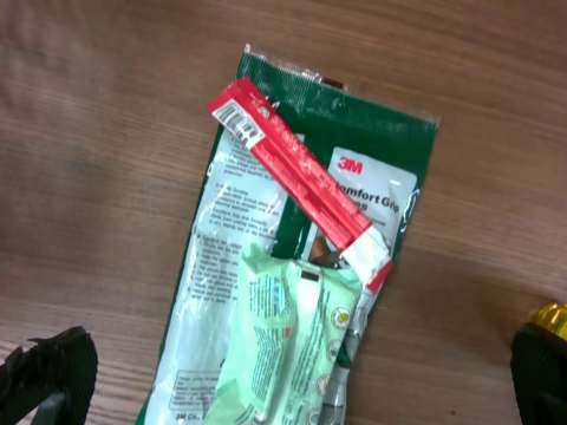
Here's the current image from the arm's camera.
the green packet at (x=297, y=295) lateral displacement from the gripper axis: left 0.9cm
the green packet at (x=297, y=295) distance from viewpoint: 22.0cm
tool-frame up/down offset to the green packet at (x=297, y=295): down 6.7cm
